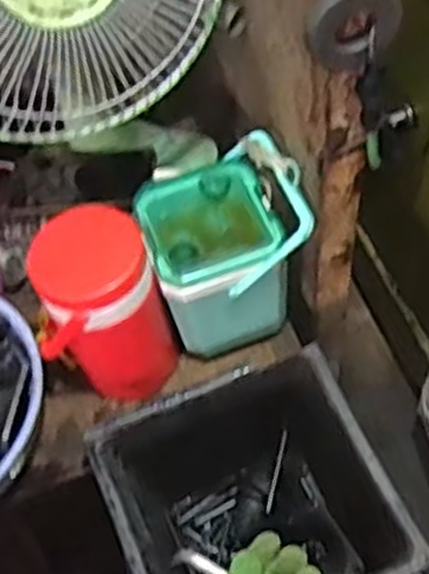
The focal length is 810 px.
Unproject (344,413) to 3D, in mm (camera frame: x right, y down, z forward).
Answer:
(122, 118, 761)

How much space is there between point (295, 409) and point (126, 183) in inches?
15.59

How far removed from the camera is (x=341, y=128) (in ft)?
2.15

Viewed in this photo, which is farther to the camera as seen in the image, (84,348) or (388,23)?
(84,348)

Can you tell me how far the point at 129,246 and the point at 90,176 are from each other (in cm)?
39.3

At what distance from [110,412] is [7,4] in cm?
42.0

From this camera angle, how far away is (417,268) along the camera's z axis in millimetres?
1162

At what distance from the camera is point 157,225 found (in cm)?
79.1

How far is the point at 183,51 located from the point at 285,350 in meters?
0.33

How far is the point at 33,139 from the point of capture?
78.4 centimetres

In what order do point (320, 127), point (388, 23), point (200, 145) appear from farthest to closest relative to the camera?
1. point (200, 145)
2. point (320, 127)
3. point (388, 23)

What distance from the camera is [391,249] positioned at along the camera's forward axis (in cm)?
120.9

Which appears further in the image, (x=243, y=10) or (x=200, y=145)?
(x=200, y=145)

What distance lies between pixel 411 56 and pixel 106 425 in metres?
0.54

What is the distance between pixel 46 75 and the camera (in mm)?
728

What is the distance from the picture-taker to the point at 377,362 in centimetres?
137.1

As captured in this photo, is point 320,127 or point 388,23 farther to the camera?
point 320,127

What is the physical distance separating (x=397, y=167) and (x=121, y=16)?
477mm

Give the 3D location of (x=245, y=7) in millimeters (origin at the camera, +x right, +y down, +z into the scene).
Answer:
(32, -287, 830)

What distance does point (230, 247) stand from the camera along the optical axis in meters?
0.82

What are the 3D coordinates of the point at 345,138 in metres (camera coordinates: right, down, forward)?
(0.108, -0.123, 0.664)

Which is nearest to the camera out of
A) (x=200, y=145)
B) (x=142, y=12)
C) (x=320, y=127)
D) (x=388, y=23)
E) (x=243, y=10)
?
(x=388, y=23)

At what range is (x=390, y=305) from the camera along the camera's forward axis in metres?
1.29
